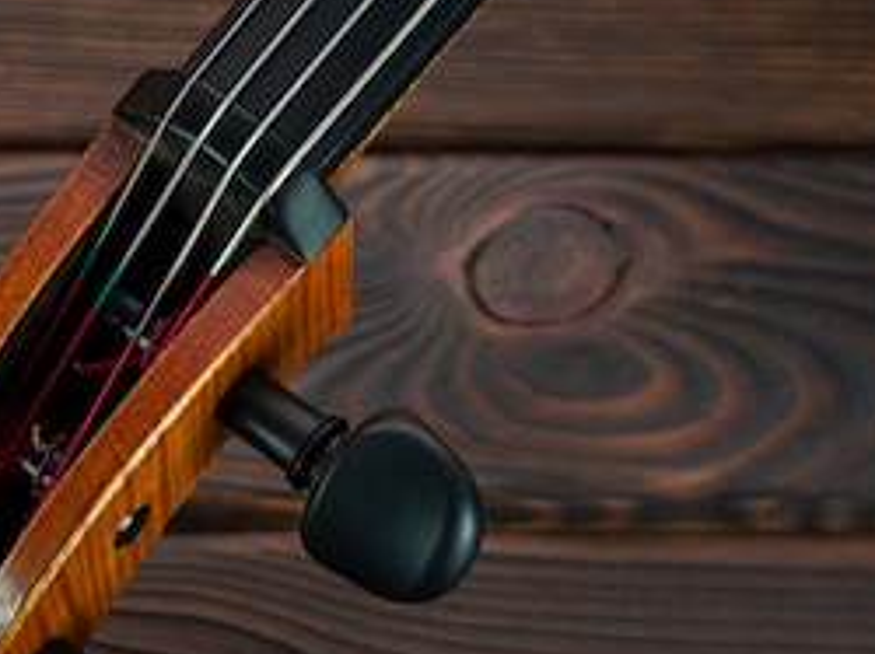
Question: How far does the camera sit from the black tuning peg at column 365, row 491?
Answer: 51.2 cm

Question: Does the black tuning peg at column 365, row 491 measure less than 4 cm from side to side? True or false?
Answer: True

